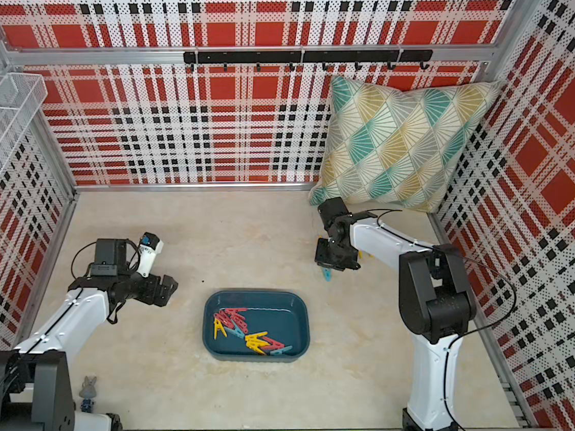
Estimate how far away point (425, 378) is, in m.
0.615
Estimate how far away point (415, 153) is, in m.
0.976
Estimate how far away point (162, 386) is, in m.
0.849
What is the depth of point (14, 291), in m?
0.977
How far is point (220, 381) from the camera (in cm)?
85.3
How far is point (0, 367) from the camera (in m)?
0.435
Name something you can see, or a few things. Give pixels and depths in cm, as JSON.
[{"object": "patterned green yellow pillow", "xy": [389, 148], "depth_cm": 96.4}, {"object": "pink clothespin in tray", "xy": [230, 317], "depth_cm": 93.4}, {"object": "yellow clothespin in tray", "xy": [254, 341], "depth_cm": 89.7}, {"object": "grey rabbit figurine", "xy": [88, 391], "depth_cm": 81.4}]
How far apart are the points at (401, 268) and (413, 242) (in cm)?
6.6
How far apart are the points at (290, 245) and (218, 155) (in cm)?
37.6
